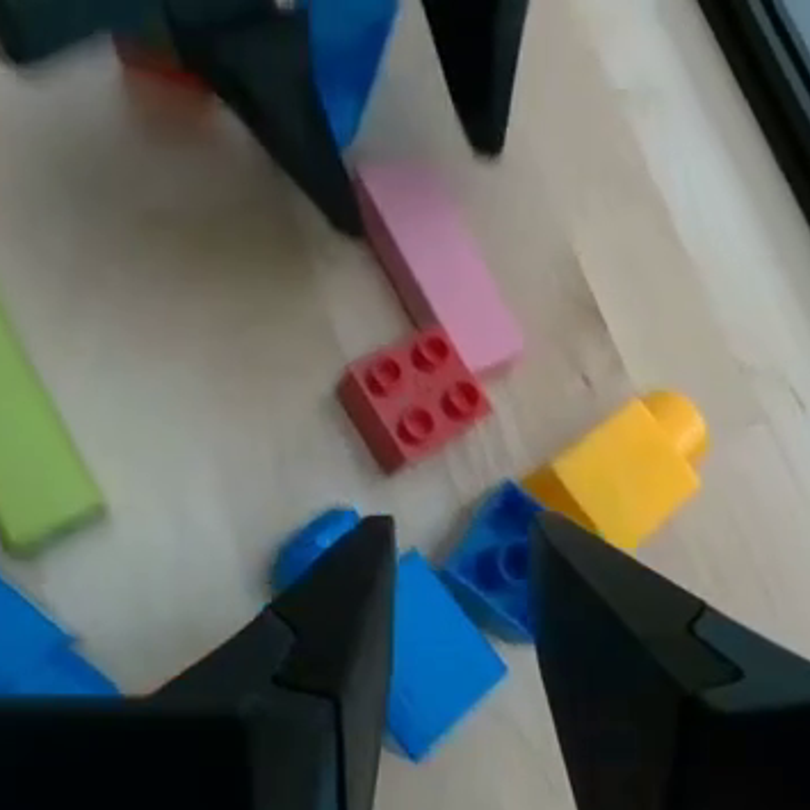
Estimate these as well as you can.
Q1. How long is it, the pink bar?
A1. Along its longest axis, the pink bar measures 7 cm.

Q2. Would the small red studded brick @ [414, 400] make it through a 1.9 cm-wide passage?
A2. Nope.

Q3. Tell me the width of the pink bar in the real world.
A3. A gripper closing on the pink bar needs an opening of about 3 cm.

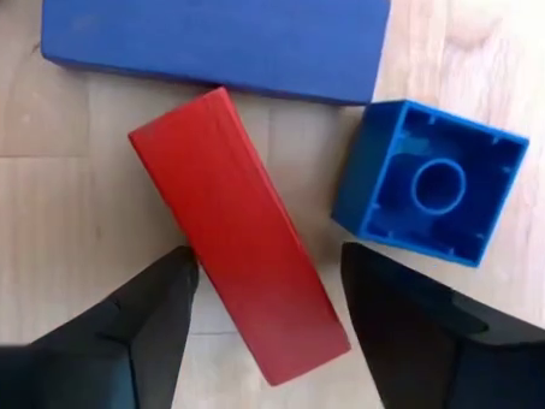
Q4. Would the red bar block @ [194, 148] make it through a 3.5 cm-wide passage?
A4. Yep.

